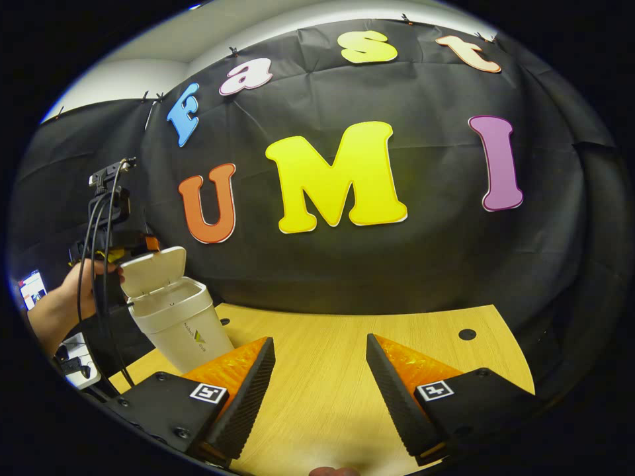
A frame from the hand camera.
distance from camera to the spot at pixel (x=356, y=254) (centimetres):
57.8
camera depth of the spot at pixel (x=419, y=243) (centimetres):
51.5
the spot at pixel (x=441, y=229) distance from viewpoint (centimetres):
48.4
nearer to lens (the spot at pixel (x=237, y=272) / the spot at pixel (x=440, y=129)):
spot at pixel (x=440, y=129)
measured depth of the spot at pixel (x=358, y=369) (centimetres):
42.1
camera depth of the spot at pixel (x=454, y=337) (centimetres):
44.0
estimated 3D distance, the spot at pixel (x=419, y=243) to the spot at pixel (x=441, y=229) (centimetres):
7.6
